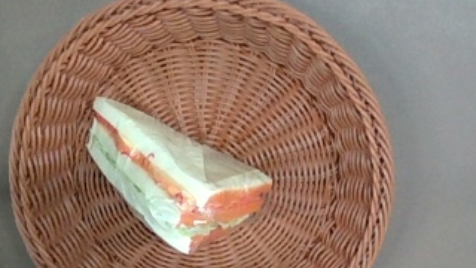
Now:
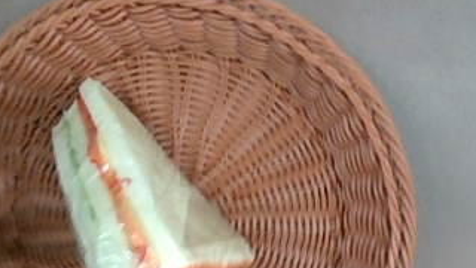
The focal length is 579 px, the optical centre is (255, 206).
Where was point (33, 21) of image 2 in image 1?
[42, 72]
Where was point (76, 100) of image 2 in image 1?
[94, 117]
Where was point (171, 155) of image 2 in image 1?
[179, 129]
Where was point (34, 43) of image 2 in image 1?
[49, 88]
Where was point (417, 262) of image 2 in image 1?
[403, 136]
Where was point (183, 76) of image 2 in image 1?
[164, 67]
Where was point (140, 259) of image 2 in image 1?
[180, 202]
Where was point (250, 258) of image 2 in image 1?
[268, 182]
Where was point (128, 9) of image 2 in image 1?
[103, 35]
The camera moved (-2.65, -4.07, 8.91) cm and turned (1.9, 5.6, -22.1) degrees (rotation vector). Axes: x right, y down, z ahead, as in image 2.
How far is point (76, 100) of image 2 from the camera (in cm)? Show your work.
Same point in image 1: (94, 117)
Lens distortion: small
Corrected for the turn = (94, 117) rotated by (-1.9, -5.6, 22.1) degrees = (77, 68)
Disparity in y = 68 - 100 = -32 px
Pixels from centre = 68 - 206 = -138 px
Depth = (focal length * move down - pixels from centre * move ahead) / disparity = (579 * (-4.07) - (-138) * 8.91) / (-32) = (-2356.53 - (-1229.58)) / (-32) = -1126.95 / (-32) = 35.2 cm
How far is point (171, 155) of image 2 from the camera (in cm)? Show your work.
Same point in image 1: (179, 129)
Lens distortion: small
Corrected for the turn = (179, 129) rotated by (-1.9, -5.6, 22.1) degrees = (154, 113)
Disparity in y = 113 - 155 = -42 px
Pixels from centre = 113 - 206 = -93 px
Depth = (focal length * move down - pixels from centre * move ahead) / disparity = (579 * (-4.07) - (-93) * 8.91) / (-42) = (-2356.53 - (-828.63)) / (-42) = -1527.9 / (-42) = 36.4 cm
